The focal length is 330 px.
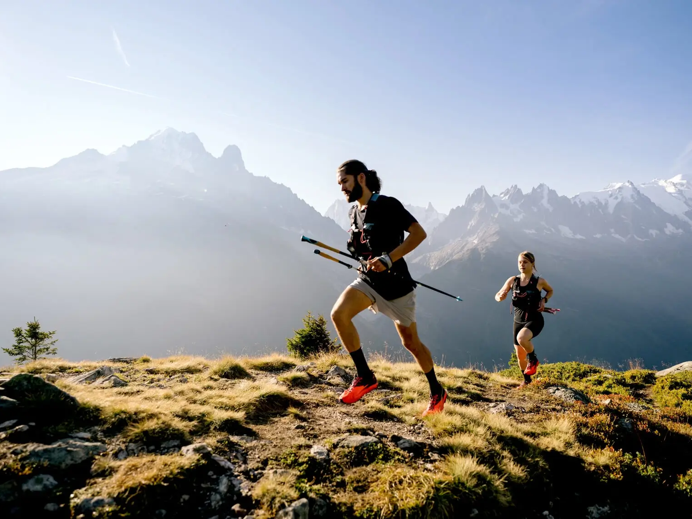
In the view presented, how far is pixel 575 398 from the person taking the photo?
7095 mm

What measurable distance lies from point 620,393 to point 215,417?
11.3m

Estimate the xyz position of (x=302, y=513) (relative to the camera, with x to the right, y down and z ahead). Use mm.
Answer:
(-362, 2147, 2767)

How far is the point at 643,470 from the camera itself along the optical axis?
4.18m

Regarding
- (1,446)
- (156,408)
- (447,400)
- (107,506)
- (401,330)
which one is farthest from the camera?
(447,400)

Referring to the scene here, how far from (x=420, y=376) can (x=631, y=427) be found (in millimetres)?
4020

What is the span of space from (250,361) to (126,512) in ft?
21.1

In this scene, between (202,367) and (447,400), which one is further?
(202,367)

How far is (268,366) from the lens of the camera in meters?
8.98

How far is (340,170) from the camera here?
208 inches

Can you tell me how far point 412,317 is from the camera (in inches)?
199

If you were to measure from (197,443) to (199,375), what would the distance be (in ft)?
13.0

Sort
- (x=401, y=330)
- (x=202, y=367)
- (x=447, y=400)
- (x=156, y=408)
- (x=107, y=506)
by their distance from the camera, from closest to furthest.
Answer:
1. (x=107, y=506)
2. (x=156, y=408)
3. (x=401, y=330)
4. (x=447, y=400)
5. (x=202, y=367)

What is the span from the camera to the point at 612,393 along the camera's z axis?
32.3 feet

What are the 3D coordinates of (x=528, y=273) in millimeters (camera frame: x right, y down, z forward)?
(5015, 396, 8745)

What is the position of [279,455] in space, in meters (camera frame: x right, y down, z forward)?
(-0.75, 2.26, 3.78)

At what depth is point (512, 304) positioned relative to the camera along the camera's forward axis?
9.36 meters

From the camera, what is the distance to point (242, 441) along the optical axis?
405cm

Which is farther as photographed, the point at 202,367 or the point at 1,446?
the point at 202,367

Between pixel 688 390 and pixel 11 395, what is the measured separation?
579 inches

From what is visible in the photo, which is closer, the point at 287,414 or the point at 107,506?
the point at 107,506

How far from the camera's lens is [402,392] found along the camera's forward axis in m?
6.96

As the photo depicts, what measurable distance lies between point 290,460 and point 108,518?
1631 mm
